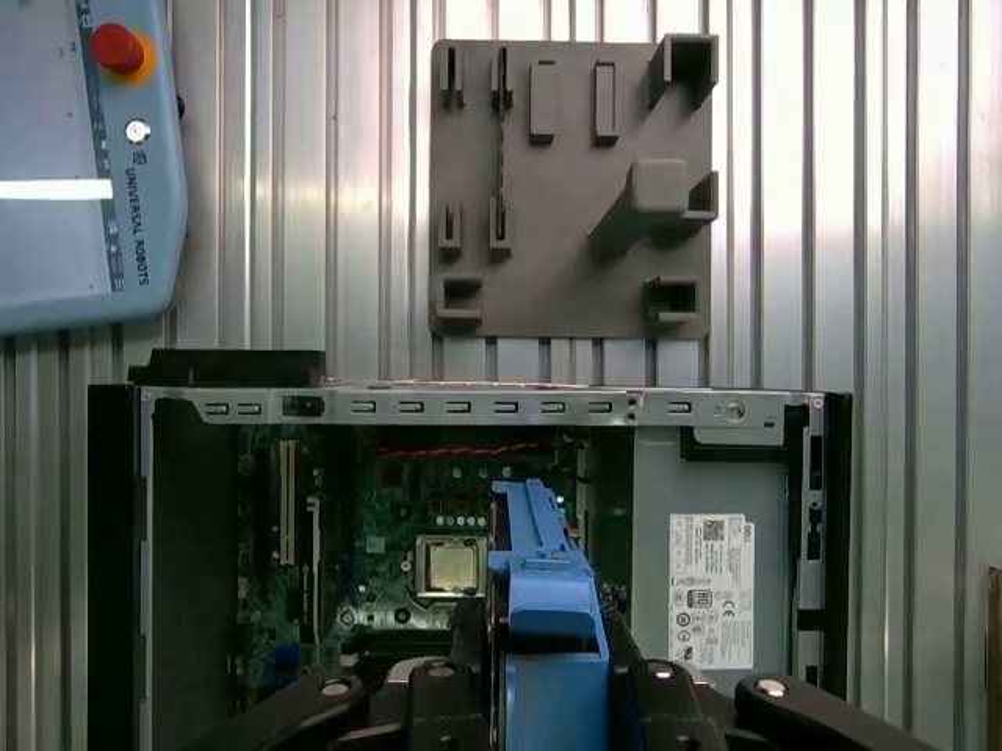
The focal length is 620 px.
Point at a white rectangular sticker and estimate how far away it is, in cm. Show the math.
Location: (711, 571)
Edge pixels: (711, 515), (711, 668)
Apparent size = 668 − 515 = 153 px
Actual size ≈ 7.7 cm
Distance from the camera = focal length × actual size ÷ apparent size = 620 × 7.7 ÷ 153 = 31.2 cm
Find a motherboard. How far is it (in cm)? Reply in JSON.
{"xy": [364, 524], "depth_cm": 44.3}
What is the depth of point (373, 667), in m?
0.44
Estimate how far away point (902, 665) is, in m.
0.47
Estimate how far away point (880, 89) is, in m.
0.46
